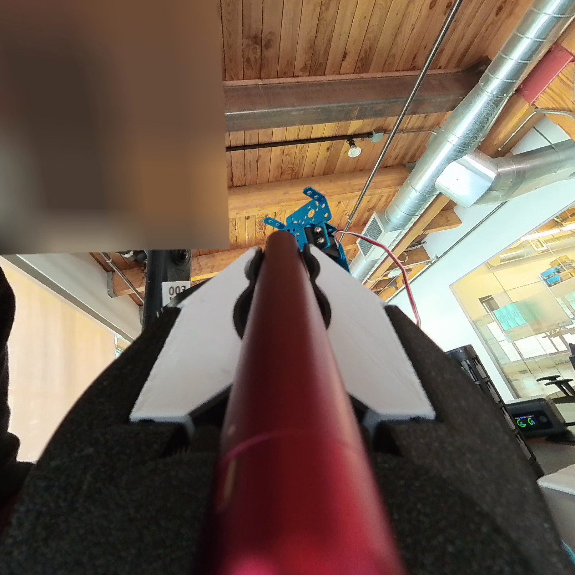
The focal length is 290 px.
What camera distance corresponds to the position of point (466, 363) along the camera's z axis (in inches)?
17.73

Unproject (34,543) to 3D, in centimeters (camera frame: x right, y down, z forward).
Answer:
(-4.0, 4.0, 4.6)

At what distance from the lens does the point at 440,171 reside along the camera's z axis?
267.5 cm

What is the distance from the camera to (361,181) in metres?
3.260

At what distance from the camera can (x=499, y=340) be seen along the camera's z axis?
4716 millimetres

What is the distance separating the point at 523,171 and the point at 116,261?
4.402m

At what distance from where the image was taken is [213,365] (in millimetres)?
75

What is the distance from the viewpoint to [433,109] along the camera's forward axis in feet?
7.817

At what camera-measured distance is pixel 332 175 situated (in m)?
3.236

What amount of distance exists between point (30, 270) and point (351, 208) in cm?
352.1

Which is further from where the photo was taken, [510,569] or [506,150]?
[506,150]

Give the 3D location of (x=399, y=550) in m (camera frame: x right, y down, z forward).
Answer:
(0.016, 0.038, 0.043)

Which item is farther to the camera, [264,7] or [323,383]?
[264,7]

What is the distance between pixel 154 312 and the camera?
0.910 feet

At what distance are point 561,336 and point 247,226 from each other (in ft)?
14.273

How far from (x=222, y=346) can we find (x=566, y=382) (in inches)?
166.00

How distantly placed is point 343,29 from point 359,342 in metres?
2.658

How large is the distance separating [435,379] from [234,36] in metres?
2.447

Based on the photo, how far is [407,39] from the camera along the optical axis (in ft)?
7.061

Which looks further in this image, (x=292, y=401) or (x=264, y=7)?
(x=264, y=7)

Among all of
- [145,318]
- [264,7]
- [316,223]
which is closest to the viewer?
[316,223]

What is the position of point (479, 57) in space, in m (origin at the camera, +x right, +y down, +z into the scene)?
(1.678, -2.017, 2.463)

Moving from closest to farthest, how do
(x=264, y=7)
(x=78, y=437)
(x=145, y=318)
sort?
(x=78, y=437), (x=145, y=318), (x=264, y=7)
